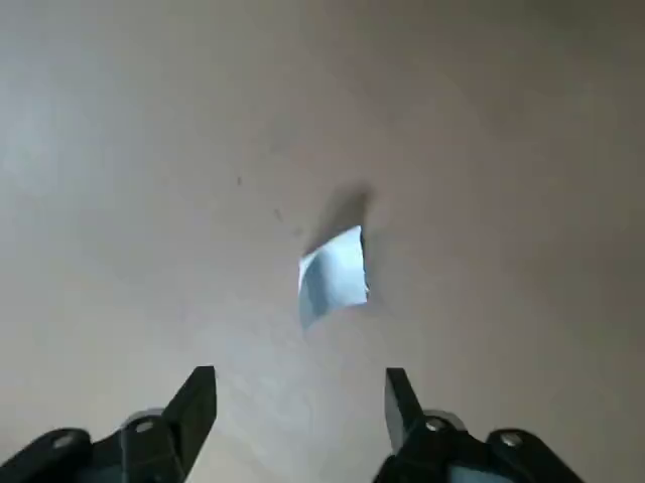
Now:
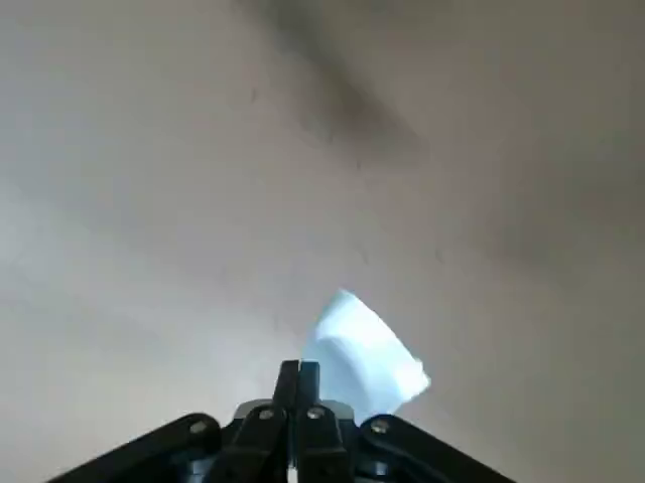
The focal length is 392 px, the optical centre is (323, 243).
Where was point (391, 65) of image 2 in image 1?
[366, 183]
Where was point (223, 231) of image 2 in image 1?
[188, 275]
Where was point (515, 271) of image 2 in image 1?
[438, 389]
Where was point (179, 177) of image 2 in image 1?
[164, 221]
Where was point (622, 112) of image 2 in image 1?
[573, 282]
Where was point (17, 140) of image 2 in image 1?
[47, 155]
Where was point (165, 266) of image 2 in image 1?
[135, 287]
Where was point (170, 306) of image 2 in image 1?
[131, 320]
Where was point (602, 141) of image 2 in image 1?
[548, 302]
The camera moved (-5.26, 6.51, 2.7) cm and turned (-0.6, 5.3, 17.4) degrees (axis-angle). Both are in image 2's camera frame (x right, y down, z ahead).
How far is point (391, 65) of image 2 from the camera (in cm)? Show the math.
In image 1: (366, 183)
Lens distortion: small
Without the rotation = (366, 183) rotated by (0.6, -5.3, -17.4) degrees = (310, 174)
Parallax in y = 174 - 65 = 109 px
Pixels from centre = 174 - 243 = -69 px
Depth = (focal length * move down - pixels from centre * move ahead) / parallax = (392 * 6.51 - (-69) * 2.7) / 109 = (2551.92 - (-186.3)) / 109 = 2738.22 / 109 = 25.1 cm
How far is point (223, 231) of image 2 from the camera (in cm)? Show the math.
In image 1: (188, 275)
Lens distortion: small
Without the rotation = (188, 275) rotated by (0.6, -5.3, -17.4) degrees = (163, 318)
Parallax in y = 318 - 231 = 87 px
Pixels from centre = 318 - 243 = 75 px
Depth = (focal length * move down - pixels from centre * move ahead) / parallax = (392 * 6.51 - 75 * 2.7) / 87 = (2551.92 - 202.5) / 87 = 2349.42 / 87 = 27.0 cm
